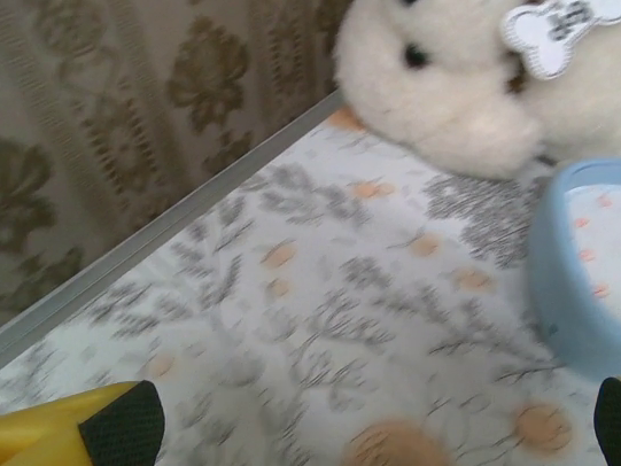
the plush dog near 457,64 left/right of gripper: right
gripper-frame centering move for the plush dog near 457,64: right: 4 centimetres, up: 5 centimetres
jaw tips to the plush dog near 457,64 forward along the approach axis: 16 centimetres
